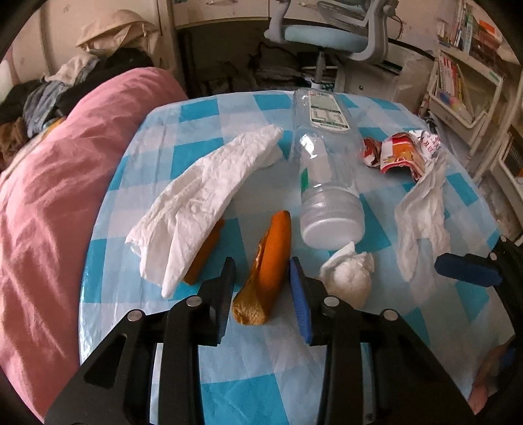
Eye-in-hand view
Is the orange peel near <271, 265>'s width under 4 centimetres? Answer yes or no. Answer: Yes
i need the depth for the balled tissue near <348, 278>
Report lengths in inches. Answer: Relative to the camera, the balled tissue near <348, 278> sits at a depth of 4.2 inches.
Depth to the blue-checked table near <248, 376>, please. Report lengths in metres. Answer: The blue-checked table near <248, 376> has a depth from the camera of 0.085 metres.
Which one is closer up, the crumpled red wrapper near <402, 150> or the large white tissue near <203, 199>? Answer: Of the large white tissue near <203, 199> and the crumpled red wrapper near <402, 150>, the one nearer the lens is the large white tissue.
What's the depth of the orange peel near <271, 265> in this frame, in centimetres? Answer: The orange peel near <271, 265> is at a depth of 11.2 centimetres.
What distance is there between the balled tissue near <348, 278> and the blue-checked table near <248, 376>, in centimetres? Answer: The distance separating the balled tissue near <348, 278> and the blue-checked table near <248, 376> is roughly 8.1 centimetres.
